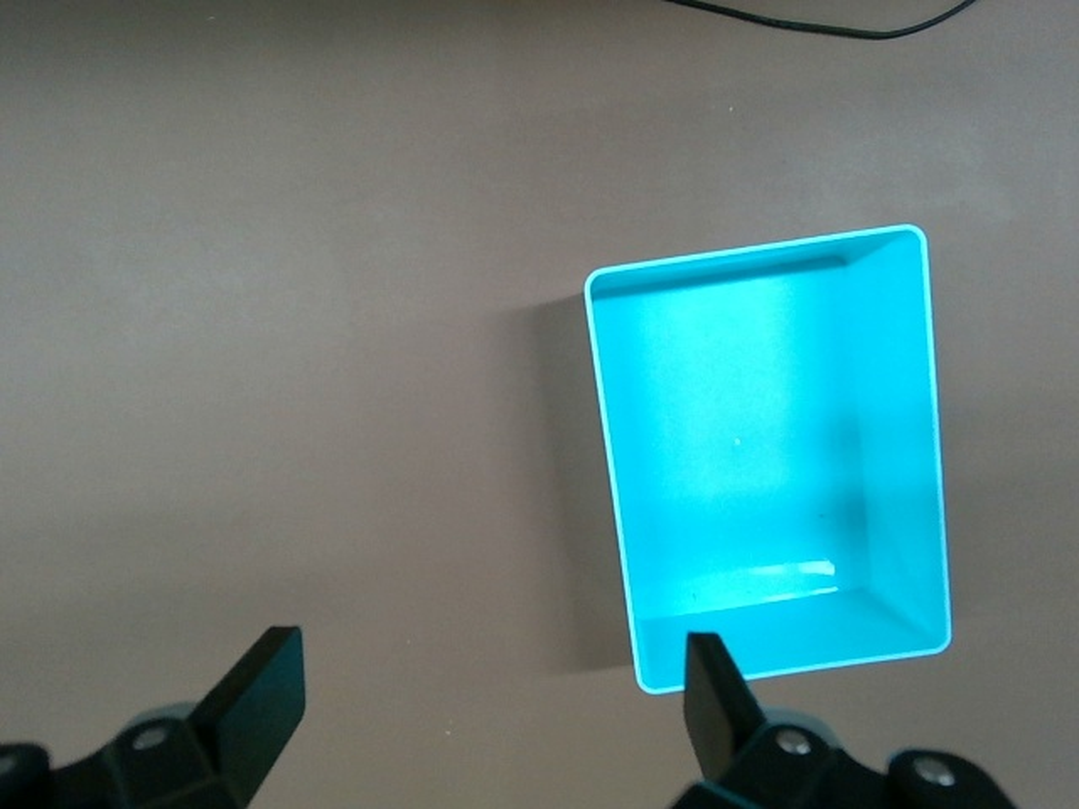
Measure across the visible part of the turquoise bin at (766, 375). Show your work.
Physical size: about 25.8 cm
Edge pixels: (611, 481), (937, 437)
Size in the image = sqrt((937 - 611)^2 + (481 - 437)^2) = 329 px
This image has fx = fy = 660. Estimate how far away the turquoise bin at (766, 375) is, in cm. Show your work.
Distance = focal length * physical size / size in the image = 660 * 25.8 / 329 = 51.8 cm
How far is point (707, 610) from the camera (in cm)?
59.7
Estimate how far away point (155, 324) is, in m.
0.563
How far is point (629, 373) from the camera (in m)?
0.571
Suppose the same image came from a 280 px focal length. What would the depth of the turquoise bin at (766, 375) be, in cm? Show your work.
Distance = focal length * physical size / size in the image = 280 * 25.8 / 329 = 22.0 cm
